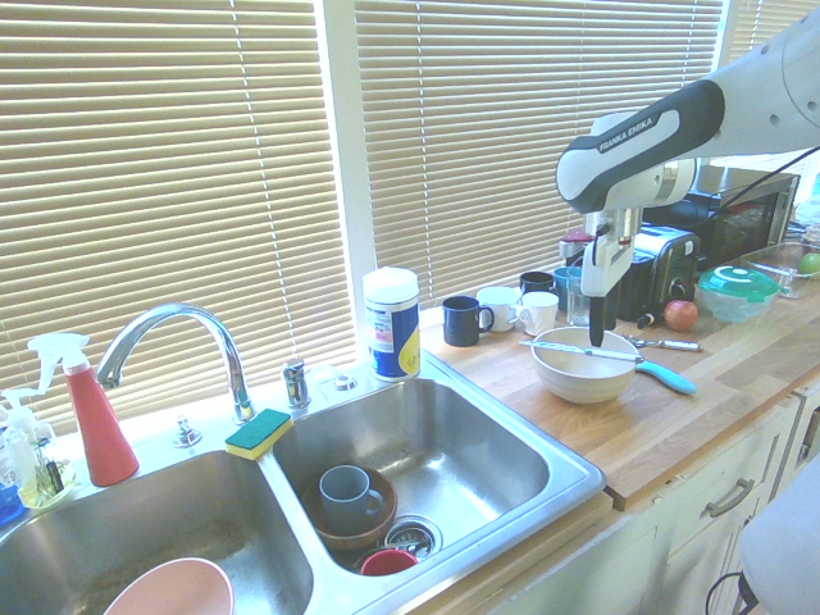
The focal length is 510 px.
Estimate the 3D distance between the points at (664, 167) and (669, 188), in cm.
3.1
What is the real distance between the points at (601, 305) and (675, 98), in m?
0.35
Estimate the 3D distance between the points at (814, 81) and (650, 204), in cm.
28.3
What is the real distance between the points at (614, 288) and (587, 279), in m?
0.15
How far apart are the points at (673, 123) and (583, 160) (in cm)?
13.3
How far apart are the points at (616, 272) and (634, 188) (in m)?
0.18
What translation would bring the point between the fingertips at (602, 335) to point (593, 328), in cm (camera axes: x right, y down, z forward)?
-3.2, -1.3, -4.8
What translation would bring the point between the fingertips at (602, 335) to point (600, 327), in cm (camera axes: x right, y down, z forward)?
-2.5, -1.5, -5.5
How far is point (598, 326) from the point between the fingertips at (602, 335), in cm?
6.3
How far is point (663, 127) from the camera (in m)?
0.52
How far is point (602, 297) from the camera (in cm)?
77.4
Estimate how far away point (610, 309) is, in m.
0.88
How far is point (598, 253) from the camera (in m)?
0.73
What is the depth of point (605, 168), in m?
0.60
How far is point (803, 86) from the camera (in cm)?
40.5
